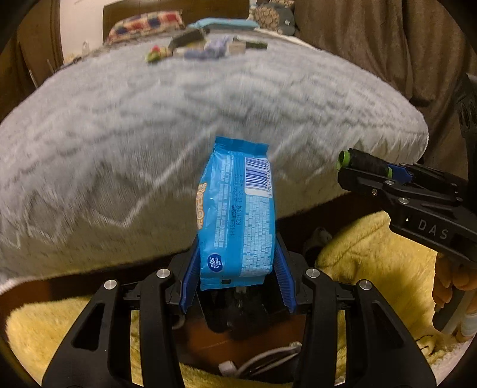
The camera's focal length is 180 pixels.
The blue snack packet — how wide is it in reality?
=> About 4.7 centimetres across.
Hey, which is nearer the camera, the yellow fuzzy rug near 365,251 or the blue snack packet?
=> I'd say the blue snack packet.
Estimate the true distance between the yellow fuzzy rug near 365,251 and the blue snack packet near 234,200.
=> ~36.3 centimetres
